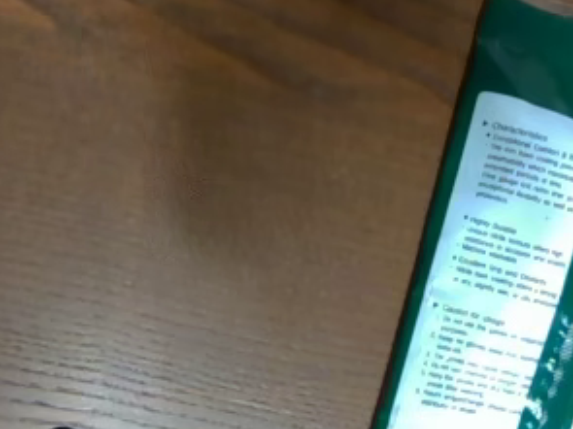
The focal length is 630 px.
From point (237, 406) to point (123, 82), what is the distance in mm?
122

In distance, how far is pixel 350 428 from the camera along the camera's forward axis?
0.233 meters

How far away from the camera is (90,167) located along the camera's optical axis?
8.80 inches

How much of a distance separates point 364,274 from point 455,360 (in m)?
0.046

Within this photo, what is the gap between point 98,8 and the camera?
0.224 m

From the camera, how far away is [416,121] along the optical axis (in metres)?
0.234

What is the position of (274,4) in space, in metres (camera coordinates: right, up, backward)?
(-0.004, 0.075, -0.229)

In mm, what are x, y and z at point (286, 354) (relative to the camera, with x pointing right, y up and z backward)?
(0, -51, -230)

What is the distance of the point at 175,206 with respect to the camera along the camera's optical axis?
0.742ft

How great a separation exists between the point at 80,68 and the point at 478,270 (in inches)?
6.18

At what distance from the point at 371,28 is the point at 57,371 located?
0.545 ft

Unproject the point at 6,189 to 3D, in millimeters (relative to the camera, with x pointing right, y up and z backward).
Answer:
(-94, 8, -221)

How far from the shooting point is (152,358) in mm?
226

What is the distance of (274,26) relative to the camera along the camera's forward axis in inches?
9.03

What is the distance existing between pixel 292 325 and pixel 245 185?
2.11 inches

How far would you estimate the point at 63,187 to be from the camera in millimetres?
223

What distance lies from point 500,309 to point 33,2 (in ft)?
0.639

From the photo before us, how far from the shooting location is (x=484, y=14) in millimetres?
235
